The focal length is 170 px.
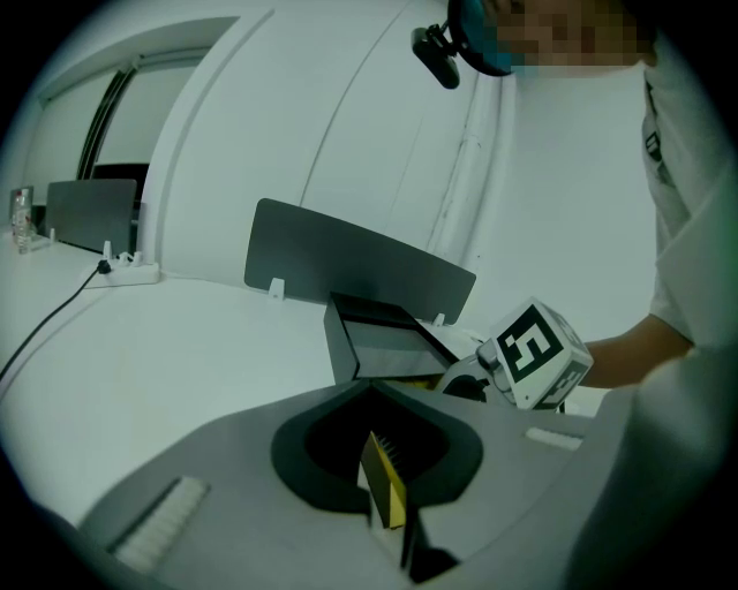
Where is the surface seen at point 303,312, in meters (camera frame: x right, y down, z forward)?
(-0.170, 0.049, 0.433)

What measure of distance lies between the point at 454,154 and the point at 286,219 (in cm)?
73.7

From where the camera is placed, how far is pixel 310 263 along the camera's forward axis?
452 mm

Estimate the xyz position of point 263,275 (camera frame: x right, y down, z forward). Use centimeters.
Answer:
(-28.3, -4.8, 42.2)

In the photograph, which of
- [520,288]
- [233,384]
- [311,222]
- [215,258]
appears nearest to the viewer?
[233,384]

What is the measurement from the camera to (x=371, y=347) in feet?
0.90

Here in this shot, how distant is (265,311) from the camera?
0.37m

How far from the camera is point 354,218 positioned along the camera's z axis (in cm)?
56.6

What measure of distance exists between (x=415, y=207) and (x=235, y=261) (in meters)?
0.67

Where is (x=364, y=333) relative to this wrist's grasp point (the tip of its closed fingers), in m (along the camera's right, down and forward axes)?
(-0.016, 0.018, 0.198)

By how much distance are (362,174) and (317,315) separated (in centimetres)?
48.1

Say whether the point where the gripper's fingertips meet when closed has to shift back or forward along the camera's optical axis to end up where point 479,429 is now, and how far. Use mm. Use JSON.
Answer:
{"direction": "back", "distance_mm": 66}

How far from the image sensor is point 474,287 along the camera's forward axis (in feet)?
2.81

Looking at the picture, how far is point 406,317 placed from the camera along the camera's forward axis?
417mm

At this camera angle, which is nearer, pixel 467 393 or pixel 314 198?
pixel 467 393

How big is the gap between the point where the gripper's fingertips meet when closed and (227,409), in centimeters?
18.9

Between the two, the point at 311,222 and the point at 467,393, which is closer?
the point at 467,393

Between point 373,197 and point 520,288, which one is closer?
point 373,197

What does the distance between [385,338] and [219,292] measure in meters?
0.43

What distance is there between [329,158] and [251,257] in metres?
0.39

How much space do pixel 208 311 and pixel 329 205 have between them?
45.4 cm

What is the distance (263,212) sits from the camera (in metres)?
0.37

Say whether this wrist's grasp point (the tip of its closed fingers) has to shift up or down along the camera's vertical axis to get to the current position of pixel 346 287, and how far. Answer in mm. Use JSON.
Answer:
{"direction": "up", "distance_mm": 73}

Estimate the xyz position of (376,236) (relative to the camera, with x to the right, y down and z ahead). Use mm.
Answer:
(20, -163, 480)

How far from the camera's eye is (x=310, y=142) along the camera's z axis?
0.43 m

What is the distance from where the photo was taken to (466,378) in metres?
0.19

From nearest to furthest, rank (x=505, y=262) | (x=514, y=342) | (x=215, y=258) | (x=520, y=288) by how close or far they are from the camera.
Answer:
(x=514, y=342) → (x=215, y=258) → (x=520, y=288) → (x=505, y=262)
